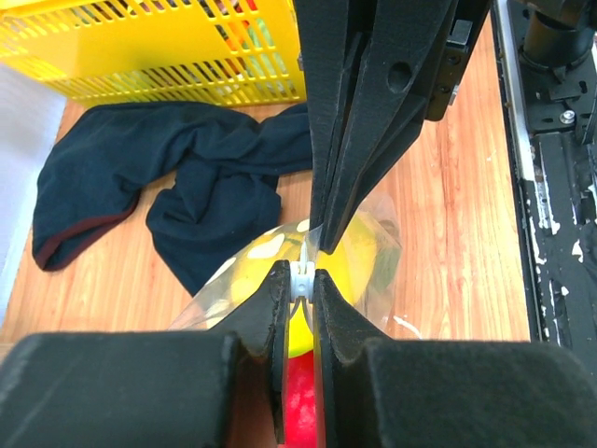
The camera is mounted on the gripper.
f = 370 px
### what is distance of the spot at (34, 49) to the camera
428 millimeters.

### Which is farther out, the spot at (571, 144) or the spot at (317, 194)?
The spot at (571, 144).

### Quick one: the spot at (441, 333) or the spot at (115, 161), which is farther out from the camera?
The spot at (115, 161).

### From the camera, how far is the spot at (465, 317)?
359 millimeters.

### Say the depth of the spot at (473, 321).
356 millimeters.

